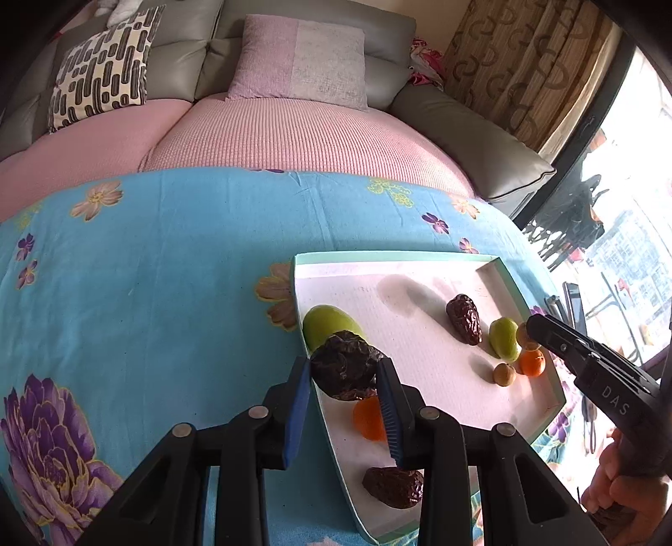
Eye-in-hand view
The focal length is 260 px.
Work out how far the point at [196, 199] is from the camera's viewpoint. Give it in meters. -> About 0.248 m from the camera.
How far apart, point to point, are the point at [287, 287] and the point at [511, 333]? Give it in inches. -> 9.2 in or so.
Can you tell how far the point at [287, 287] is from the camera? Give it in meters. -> It's about 0.227 m away.
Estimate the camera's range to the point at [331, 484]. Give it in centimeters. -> Approximately 14.4 cm.
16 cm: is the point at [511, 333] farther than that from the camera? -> Yes
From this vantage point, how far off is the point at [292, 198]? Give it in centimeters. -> Depth: 29.3 cm.
